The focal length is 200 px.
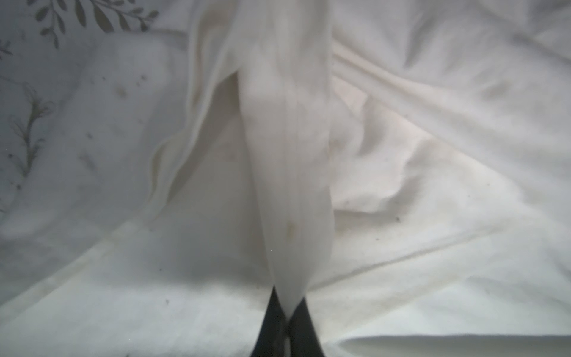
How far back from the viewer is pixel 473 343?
0.386 feet

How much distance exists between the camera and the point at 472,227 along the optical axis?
105 mm

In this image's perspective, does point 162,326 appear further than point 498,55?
Yes

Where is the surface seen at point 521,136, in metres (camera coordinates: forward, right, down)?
(0.088, 0.103, -0.017)

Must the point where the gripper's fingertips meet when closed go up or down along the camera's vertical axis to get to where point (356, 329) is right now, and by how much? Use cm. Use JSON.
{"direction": "down", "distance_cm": 2.9}

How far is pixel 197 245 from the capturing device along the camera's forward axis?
11.0 cm

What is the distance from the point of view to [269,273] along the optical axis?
0.375ft

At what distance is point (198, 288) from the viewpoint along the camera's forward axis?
11.2 centimetres

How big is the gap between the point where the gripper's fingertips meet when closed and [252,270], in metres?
0.027

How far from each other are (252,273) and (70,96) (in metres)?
0.124

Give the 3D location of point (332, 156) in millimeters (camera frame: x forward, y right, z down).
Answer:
(97, 23, -10)

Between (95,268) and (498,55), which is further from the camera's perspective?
(95,268)

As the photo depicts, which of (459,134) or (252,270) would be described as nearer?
(459,134)

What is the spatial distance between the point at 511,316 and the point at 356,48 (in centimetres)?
16.8

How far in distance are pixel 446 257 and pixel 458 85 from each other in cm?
8.0

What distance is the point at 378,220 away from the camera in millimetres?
103

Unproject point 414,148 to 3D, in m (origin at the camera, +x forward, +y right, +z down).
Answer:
(0.097, 0.063, -0.014)

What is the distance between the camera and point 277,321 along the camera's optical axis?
0.227 ft

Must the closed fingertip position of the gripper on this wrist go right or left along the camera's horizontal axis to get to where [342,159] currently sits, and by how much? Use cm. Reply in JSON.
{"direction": "right", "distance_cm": 2.8}

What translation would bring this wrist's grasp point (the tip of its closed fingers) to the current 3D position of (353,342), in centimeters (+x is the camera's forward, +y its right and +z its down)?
(2.1, 4.0, 3.7)

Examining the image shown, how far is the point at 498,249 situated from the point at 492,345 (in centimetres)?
6.0

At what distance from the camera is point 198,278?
0.112 metres

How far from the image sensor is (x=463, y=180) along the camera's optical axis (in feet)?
0.328

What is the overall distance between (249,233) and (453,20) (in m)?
0.126

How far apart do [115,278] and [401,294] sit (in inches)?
6.09
